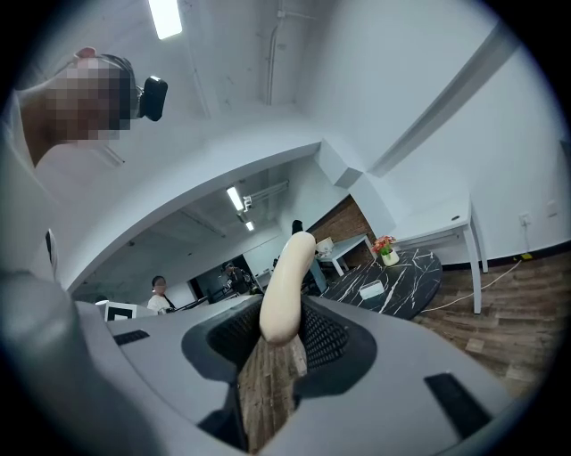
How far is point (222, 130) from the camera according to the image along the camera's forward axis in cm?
138.9

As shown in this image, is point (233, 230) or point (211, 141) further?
point (233, 230)

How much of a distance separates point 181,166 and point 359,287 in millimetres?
1998

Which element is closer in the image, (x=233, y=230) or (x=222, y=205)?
(x=222, y=205)

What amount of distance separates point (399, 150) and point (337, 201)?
1244mm

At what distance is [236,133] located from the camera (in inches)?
55.24

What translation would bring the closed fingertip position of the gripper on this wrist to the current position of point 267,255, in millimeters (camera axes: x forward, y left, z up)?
(5553, 710, -1040)

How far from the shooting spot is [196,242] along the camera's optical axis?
5.14 metres

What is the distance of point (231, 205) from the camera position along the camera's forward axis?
4072 mm

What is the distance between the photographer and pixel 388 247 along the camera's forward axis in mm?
738

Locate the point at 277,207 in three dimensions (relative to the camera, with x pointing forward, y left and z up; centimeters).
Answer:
(552.1, 29.1, 89.6)

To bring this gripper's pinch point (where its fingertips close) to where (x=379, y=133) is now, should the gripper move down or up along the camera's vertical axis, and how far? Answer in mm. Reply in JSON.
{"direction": "up", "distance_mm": 985}

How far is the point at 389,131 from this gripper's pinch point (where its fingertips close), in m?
1.56

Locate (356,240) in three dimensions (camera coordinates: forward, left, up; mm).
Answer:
(2029, -1171, -184)

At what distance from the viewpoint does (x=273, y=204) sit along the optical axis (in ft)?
16.63

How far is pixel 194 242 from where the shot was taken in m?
5.08

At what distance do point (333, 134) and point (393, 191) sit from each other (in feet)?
3.41

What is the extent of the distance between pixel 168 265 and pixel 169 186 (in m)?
5.68

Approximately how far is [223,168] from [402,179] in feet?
6.30

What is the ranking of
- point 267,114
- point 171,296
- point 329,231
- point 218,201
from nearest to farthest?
1. point 267,114
2. point 329,231
3. point 218,201
4. point 171,296

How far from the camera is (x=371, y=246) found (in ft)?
6.54

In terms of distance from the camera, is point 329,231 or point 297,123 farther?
point 329,231

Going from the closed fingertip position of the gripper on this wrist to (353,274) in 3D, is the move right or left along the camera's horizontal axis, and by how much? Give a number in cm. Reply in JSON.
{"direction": "right", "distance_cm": 55.6}

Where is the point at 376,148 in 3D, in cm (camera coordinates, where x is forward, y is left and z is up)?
(109.9, -93.9, 83.3)

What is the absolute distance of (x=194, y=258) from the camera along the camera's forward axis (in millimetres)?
5125

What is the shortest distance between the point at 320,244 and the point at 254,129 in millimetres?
2191

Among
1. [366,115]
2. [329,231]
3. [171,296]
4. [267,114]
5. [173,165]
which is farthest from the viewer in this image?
[171,296]
